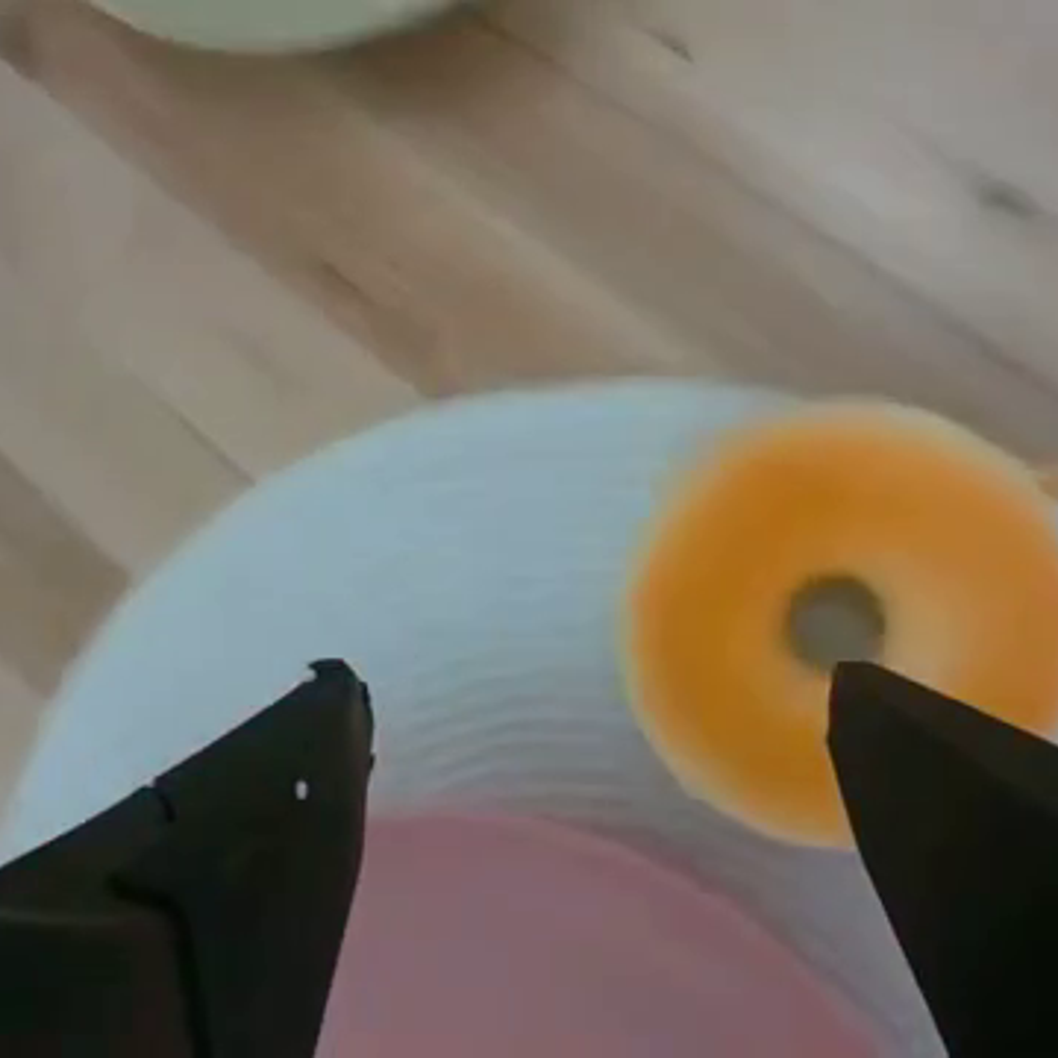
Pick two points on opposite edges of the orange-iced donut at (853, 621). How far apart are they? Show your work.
Actual size ≈ 7.9 cm
Opposite edges: (642, 721), (1045, 496)
Size in pixels = √((1045 − 642)² + (721 − 496)²) = 462 px
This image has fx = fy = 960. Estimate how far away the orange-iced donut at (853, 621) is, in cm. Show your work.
Distance from the camera = focal length × actual size ÷ size in pixels = 960 × 7.9 ÷ 462 = 16.4 cm
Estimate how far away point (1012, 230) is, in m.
0.183
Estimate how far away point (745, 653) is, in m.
0.177
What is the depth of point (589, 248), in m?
0.210
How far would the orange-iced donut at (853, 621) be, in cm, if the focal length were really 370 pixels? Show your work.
Distance from the camera = focal length × actual size ÷ size in pixels = 370 × 7.9 ÷ 462 = 6.3 cm
